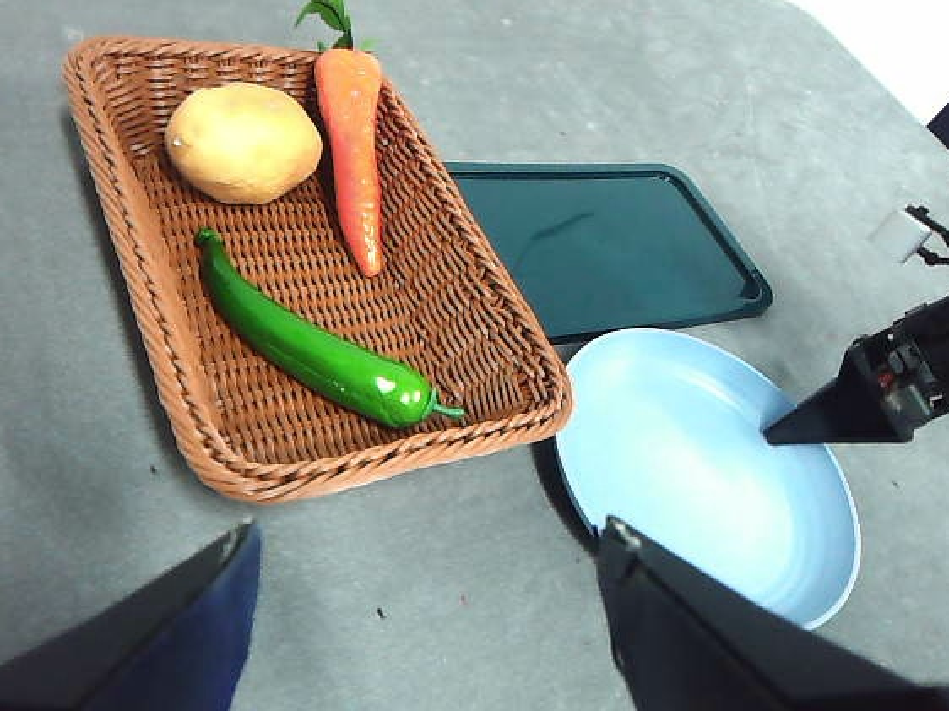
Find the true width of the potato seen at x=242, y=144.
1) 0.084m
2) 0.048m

1

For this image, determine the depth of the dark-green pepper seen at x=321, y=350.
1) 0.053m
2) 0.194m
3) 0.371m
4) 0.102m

3

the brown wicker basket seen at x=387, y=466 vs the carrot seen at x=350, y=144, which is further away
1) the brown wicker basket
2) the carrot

2

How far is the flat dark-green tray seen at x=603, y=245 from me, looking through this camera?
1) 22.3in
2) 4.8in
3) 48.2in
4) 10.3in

1

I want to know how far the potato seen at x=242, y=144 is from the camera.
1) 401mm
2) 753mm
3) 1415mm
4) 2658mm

1

